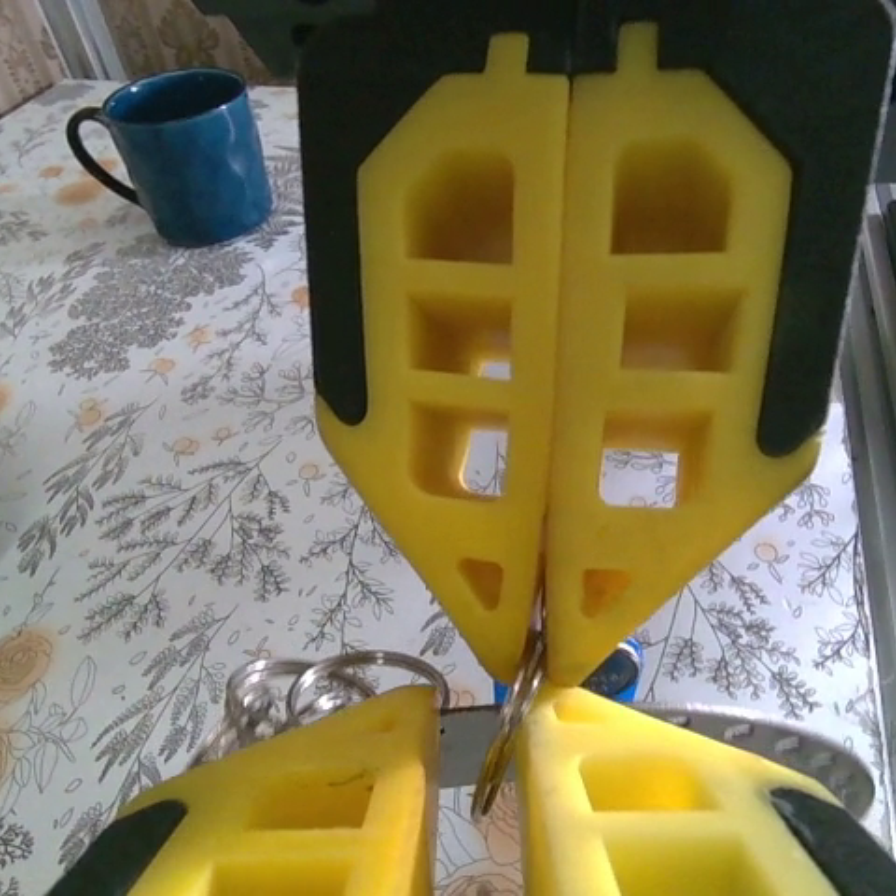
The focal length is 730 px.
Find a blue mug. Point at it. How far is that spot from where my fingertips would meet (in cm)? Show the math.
Where the fingertips would meet: at (475, 715), depth ≈ 9.4 cm
Blue mug: at (183, 126), depth ≈ 41.9 cm
Ahead = object depth - fingertip depth = 41.9 - 9.4 = 32.5 cm
Right of the fingertips ≈ -16.3 cm
Down from the fingertips ≈ -22.2 cm
Distance = sqrt(ahead^2 + right^2 + down^2) = sqrt(32.5^2 + (-16.3)^2 + (-22.2)^2) = 42.6 cm
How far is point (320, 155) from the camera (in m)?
0.072
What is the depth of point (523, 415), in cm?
7.3
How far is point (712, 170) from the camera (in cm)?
6.6
